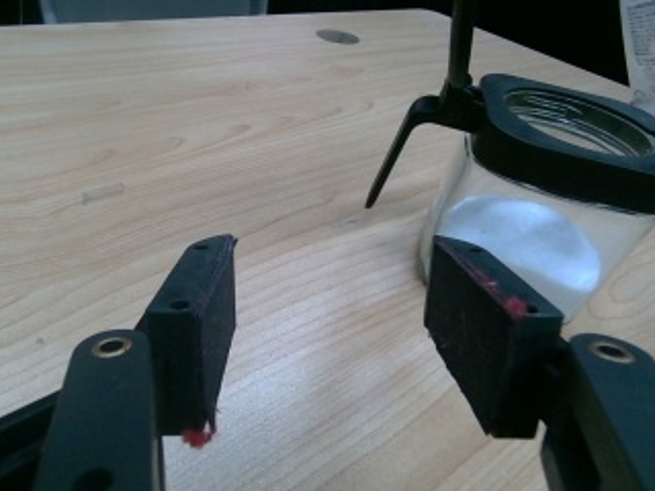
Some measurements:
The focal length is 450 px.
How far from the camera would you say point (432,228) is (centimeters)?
21 cm
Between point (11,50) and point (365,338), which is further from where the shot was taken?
point (11,50)
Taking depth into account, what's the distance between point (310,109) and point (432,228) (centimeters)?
17 cm
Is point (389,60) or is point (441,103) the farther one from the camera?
point (389,60)
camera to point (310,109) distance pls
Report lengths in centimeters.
34 cm
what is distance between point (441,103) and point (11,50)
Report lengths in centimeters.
35 cm
